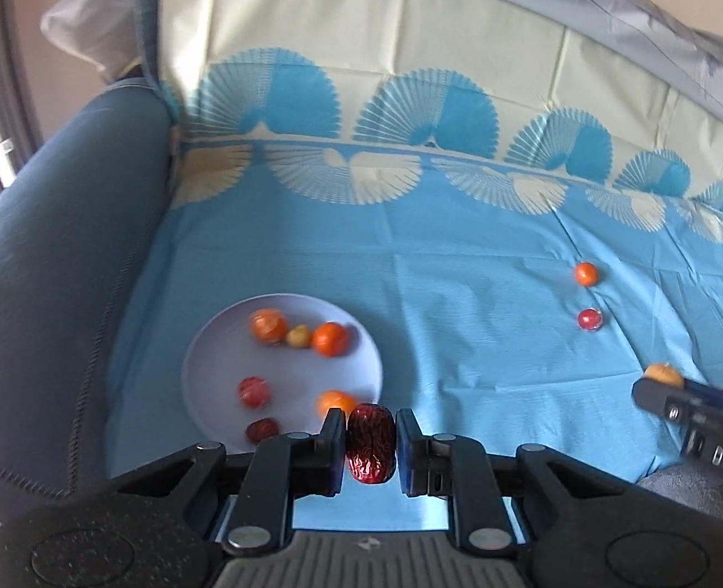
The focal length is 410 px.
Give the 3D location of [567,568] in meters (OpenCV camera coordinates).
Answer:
(0.031, 0.041, 0.046)

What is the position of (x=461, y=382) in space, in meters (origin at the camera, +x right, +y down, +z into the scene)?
(0.107, 0.093, 0.422)

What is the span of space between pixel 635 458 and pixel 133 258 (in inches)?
25.56

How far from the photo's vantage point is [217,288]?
0.471 metres

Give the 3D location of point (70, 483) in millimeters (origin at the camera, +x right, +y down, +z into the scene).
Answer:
(-239, 148, 245)

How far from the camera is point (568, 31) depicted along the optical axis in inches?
22.69

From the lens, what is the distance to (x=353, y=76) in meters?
0.614

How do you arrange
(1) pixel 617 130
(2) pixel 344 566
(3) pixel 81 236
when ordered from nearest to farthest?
(2) pixel 344 566
(3) pixel 81 236
(1) pixel 617 130

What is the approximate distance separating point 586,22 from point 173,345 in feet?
2.768

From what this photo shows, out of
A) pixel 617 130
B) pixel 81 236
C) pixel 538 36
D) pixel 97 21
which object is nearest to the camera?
pixel 81 236

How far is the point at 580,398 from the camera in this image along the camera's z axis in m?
0.418

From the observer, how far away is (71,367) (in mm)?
305

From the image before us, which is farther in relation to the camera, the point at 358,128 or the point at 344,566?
the point at 358,128

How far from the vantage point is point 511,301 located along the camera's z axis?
0.513m

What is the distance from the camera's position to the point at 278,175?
645 millimetres

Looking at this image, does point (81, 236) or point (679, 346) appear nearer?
point (81, 236)

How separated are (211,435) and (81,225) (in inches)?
10.39

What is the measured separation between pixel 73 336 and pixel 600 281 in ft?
2.268

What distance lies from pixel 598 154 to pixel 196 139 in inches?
31.00

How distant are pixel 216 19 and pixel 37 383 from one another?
57.5 cm

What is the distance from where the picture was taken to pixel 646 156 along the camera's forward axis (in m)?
0.732

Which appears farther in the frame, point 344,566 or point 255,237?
point 255,237

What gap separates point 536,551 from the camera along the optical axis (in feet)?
0.169
